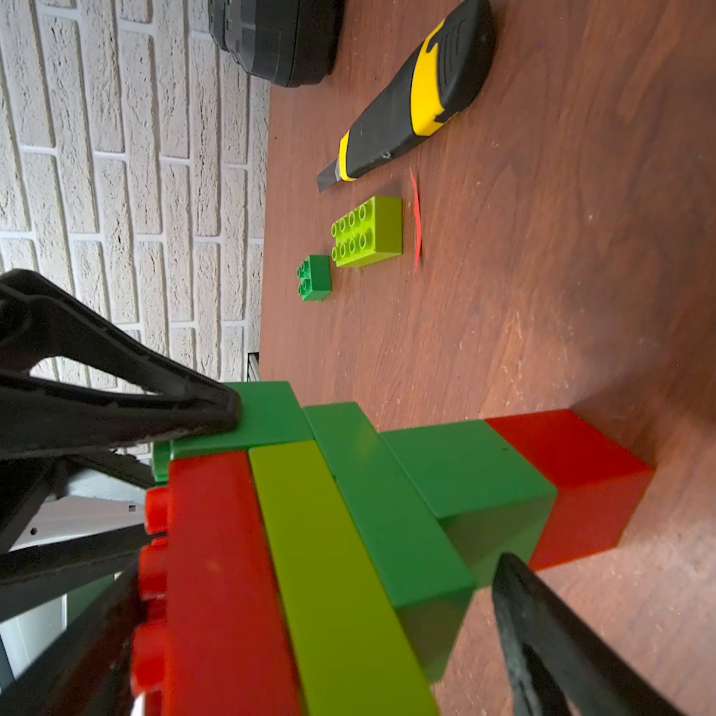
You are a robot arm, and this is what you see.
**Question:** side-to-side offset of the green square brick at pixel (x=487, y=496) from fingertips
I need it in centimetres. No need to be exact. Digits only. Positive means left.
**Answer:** -4

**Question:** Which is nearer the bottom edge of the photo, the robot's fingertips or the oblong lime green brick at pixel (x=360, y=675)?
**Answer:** the oblong lime green brick at pixel (x=360, y=675)

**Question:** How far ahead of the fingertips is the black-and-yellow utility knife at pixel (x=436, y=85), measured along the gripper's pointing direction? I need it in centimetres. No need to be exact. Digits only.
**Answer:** 14

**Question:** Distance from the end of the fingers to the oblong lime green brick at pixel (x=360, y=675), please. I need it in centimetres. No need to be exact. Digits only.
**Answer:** 4

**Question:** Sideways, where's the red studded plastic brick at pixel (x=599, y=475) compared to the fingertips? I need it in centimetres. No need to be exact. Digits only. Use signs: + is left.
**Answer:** -7

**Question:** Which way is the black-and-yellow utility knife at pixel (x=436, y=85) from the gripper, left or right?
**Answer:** right

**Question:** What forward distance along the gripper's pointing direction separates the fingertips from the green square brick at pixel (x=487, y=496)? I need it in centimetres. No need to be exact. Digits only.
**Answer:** 1

